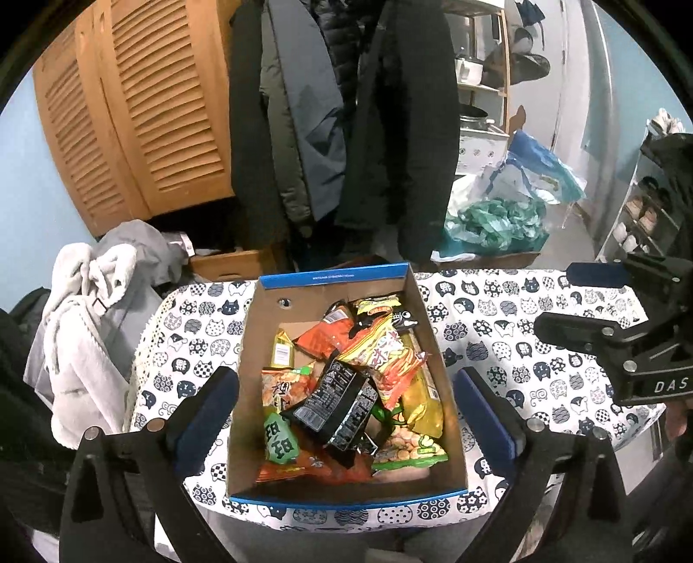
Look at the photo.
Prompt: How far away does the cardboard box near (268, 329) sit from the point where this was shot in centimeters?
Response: 39 cm

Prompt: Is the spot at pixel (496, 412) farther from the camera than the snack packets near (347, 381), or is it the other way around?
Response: the snack packets near (347, 381)

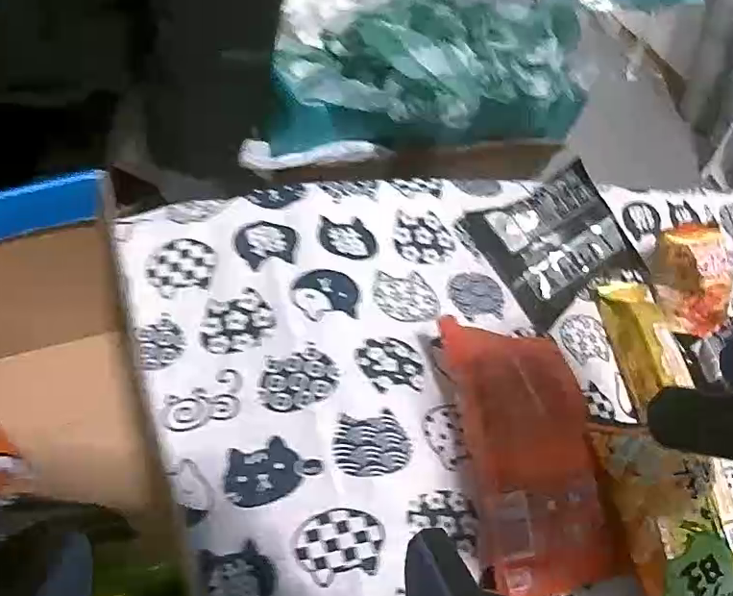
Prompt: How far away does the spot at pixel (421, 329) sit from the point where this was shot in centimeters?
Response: 34 cm

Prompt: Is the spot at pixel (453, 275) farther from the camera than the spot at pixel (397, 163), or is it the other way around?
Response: the spot at pixel (397, 163)

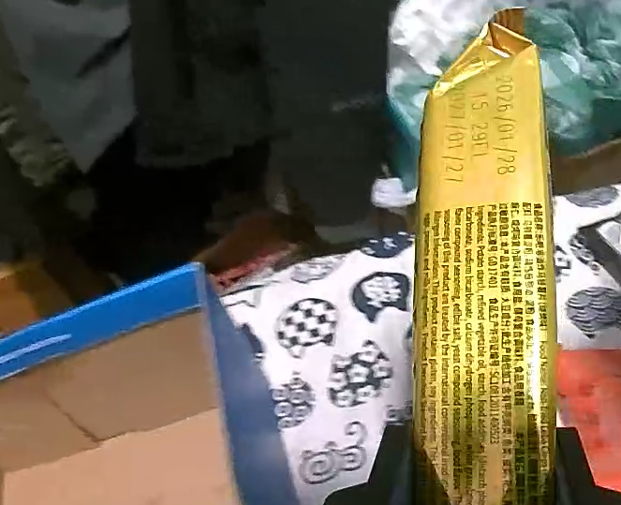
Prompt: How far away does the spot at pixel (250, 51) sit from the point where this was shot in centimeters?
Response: 56 cm

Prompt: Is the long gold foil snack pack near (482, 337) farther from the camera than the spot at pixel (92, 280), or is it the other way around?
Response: the spot at pixel (92, 280)

